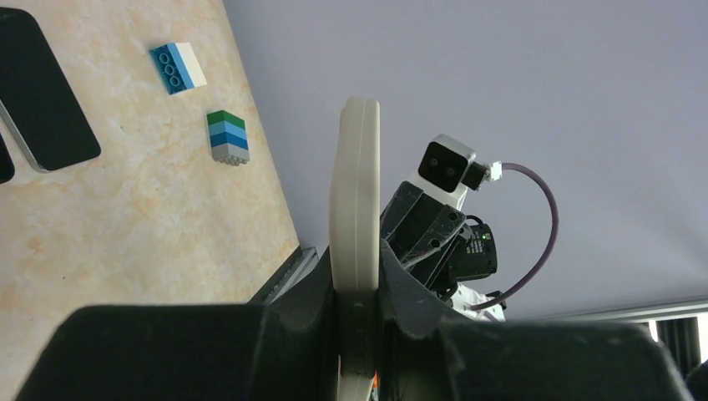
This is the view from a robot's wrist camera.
Is the spot at pixel (x=683, y=308) less than 200 cm away from where the picture was taken? Answer in JSON.

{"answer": true}

Is the spot at pixel (x=250, y=133) less than 180 cm away from where the picture was taken? Answer in JSON.

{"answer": true}

Is the spot at pixel (x=658, y=86) less than 110 cm away from where the picture was taken? Answer in JSON.

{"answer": true}

Is the spot at pixel (x=74, y=177) less than 80 cm away from where the picture was taken? Answer in JSON.

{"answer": true}

Is the spot at pixel (x=260, y=158) less than 40 cm away from where the picture was taken? Answer in JSON.

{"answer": false}

Is the spot at pixel (x=646, y=123) less than 100 cm away from where the picture was taken? Answer in JSON.

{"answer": true}

what depth is the spot at pixel (x=462, y=195) at
Measure in cm. Answer in JSON.

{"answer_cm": 34.2}

